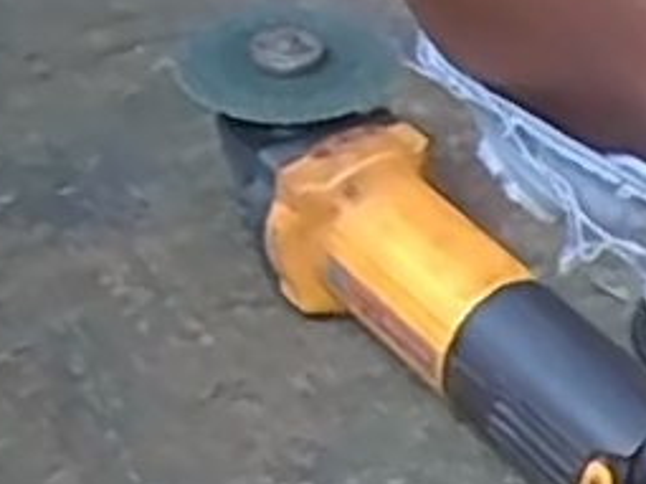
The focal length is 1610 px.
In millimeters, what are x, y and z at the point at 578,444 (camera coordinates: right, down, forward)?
(85, 67, 526)

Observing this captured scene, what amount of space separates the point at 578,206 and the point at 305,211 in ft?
1.344

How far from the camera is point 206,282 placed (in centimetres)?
68.6

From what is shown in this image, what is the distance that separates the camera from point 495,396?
0.558 meters

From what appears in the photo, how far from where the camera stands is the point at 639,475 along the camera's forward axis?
51.9 cm

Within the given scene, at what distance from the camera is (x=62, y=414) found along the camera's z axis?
62.1 centimetres

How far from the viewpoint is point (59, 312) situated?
2.219 ft

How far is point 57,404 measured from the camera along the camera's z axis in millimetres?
626

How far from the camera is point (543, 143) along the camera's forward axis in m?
0.226

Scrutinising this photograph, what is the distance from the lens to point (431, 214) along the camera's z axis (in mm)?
605

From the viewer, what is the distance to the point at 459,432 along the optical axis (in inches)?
23.81

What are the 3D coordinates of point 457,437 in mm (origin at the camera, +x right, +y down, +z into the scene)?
(51, 74, 603)

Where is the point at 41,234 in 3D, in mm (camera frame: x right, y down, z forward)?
(-124, -3, 722)
